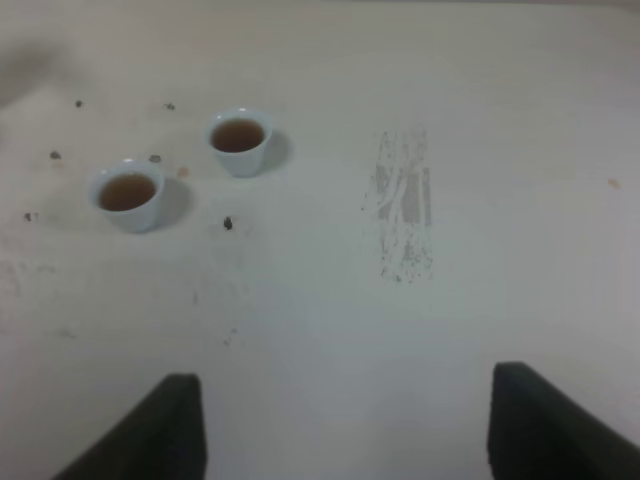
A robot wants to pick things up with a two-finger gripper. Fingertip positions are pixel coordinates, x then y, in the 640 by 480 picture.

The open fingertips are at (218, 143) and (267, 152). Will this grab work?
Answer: No

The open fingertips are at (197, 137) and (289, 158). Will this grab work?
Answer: Yes

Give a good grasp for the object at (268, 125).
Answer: [[196, 145], [286, 157]]

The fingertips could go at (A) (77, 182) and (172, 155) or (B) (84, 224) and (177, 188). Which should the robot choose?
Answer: B

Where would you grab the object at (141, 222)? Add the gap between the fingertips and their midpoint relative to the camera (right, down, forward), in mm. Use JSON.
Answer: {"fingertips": [[82, 225], [182, 194]], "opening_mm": 78, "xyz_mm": [-147, -25, 476]}

